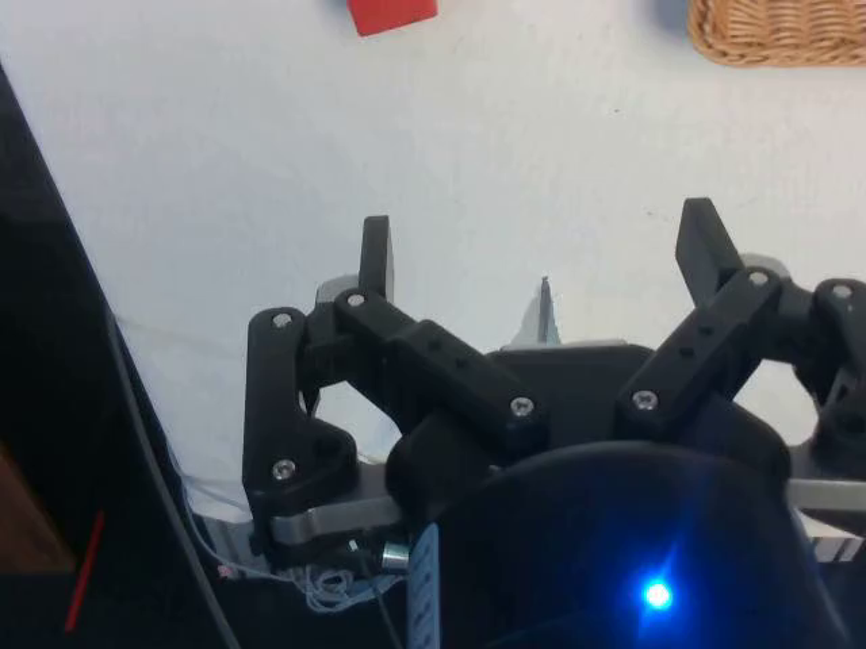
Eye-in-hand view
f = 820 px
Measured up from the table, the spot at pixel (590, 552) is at 47 centimeters.
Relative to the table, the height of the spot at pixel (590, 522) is 47 centimeters.
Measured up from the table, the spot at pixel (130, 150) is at 0 centimeters.
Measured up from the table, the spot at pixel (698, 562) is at 48 centimeters.
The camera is 53 centimeters above the table.
